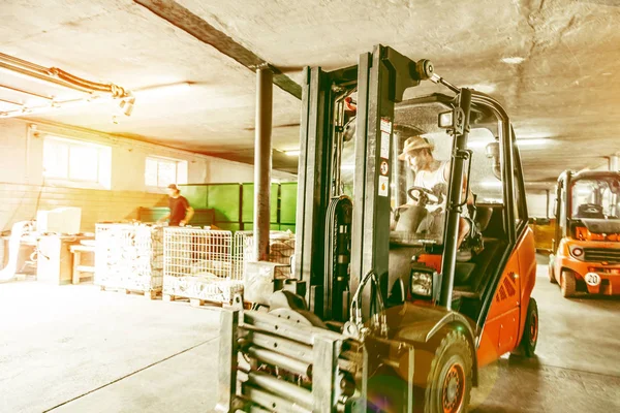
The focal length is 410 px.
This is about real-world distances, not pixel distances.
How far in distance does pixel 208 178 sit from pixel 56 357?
13.7 m

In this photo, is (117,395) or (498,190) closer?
(117,395)

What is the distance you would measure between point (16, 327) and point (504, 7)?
757 centimetres

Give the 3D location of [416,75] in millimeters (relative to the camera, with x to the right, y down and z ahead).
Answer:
(759, -928, 2887)

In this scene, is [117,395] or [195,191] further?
[195,191]

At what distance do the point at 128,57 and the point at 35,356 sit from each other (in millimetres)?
4549

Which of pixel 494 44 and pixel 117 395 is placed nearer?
pixel 117 395

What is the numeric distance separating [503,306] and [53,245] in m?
9.59

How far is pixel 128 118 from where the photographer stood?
11.0m

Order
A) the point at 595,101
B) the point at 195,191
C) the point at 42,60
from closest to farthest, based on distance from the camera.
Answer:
the point at 42,60 < the point at 595,101 < the point at 195,191

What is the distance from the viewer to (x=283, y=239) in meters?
7.45

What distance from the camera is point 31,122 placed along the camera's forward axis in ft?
35.8

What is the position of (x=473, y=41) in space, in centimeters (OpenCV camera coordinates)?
(231, -232, 573)

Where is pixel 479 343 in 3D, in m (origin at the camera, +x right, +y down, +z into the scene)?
(1.36, 1.10, 3.26)

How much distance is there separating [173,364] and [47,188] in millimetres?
9265

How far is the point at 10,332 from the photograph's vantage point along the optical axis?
17.8 ft

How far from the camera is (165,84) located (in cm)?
794

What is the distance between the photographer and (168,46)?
6.14 m

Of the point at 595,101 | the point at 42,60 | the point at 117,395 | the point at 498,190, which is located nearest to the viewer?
the point at 117,395

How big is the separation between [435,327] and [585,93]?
26.2 feet

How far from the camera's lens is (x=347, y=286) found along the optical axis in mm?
2977

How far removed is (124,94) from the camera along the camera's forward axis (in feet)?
25.8

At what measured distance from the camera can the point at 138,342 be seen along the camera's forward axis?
5.11 meters
